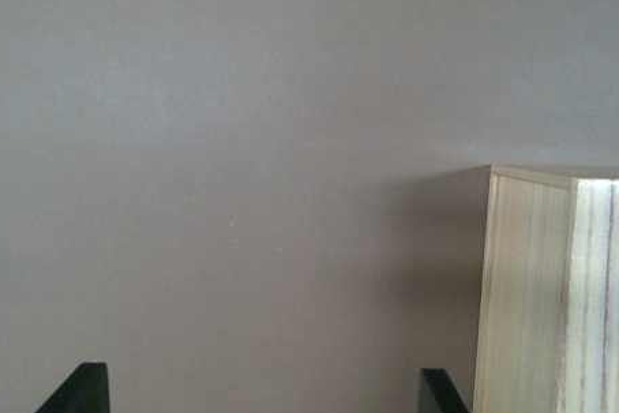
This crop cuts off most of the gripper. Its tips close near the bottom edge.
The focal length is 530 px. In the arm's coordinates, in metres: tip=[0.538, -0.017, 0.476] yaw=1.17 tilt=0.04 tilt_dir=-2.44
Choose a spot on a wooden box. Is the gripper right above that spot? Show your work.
Wooden box: pixel (606, 330)
Spot straight below the gripper: (303, 222)
Gap right in the image ≈ 0.254 m
Gap up in the image ≈ -0.071 m
Image right, in the arm's axes = (cos(yaw), sin(yaw)) = (cos(1.17), sin(1.17)) = (0.390, 0.921)
Image up, in the arm's axes = (-sin(yaw), cos(yaw)) = (-0.921, 0.390)
Move = gap right * image right + gap up * image up = 0.254 * (0.390, 0.921) + (-0.071) * (-0.921, 0.390) = (0.164, 0.206) m
Target = tip + move = (0.538, -0.017) + (0.164, 0.206) = (0.702, 0.189) m
Distance to move = sqrt(0.164^2 + 0.206^2) = 0.263 m
Lined up (within 0.02 m)? 0.263 >= 0.02, so no
